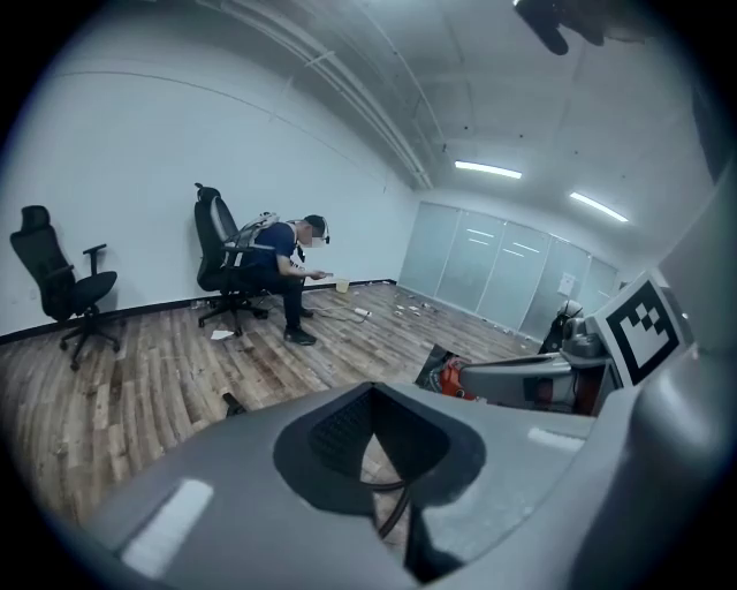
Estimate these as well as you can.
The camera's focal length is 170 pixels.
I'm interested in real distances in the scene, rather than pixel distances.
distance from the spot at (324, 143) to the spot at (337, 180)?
That's roughly 0.57m.

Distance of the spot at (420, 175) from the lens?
The spot at (420, 175) sits about 3.36m away.

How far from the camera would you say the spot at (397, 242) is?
Close to 4.25m.

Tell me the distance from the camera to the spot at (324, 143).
Estimated at 1.88m.

